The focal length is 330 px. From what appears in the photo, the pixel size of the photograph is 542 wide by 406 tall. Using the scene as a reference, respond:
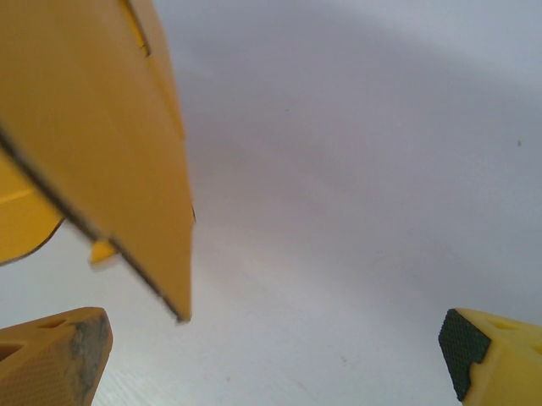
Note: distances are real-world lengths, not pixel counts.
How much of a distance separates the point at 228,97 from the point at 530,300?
30.8 centimetres

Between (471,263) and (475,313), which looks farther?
(471,263)

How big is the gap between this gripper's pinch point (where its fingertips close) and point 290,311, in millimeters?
164

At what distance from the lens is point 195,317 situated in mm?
259

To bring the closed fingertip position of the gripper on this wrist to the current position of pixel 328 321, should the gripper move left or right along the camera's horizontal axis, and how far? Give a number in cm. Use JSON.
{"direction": "right", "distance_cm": 4.0}

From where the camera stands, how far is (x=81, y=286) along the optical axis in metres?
0.284

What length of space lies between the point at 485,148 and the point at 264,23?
0.266 m

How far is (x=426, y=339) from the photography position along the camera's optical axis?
22.9cm

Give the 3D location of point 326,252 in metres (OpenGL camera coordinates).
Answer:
(0.043, -0.040, -0.264)

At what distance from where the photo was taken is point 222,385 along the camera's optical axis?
0.237m

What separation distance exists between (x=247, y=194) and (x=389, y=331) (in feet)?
0.513

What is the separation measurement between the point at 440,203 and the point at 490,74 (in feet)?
0.466

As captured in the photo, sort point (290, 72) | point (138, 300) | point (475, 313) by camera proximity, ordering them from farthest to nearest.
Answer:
point (290, 72) > point (138, 300) > point (475, 313)

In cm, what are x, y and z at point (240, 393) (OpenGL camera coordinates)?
(-2.3, -13.6, -23.4)

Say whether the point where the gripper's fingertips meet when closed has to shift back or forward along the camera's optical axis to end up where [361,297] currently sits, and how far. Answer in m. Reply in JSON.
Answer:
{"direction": "forward", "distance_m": 0.153}

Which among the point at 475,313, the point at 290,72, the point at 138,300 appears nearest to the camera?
the point at 475,313

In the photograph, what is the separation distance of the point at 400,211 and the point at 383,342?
0.331ft

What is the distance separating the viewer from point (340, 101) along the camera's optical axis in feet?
1.041

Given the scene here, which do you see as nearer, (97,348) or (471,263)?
(97,348)

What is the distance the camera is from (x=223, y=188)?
0.986 feet

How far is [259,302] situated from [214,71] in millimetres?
248

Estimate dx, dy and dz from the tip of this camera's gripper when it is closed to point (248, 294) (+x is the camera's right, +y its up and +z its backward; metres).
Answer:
(-0.020, -0.037, -0.167)

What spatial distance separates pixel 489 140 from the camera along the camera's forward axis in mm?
279

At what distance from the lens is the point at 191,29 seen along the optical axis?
39.0cm

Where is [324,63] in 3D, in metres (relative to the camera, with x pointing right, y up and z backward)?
(0.053, 0.142, -0.338)

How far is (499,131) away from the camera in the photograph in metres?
0.281

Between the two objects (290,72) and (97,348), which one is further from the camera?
(290,72)
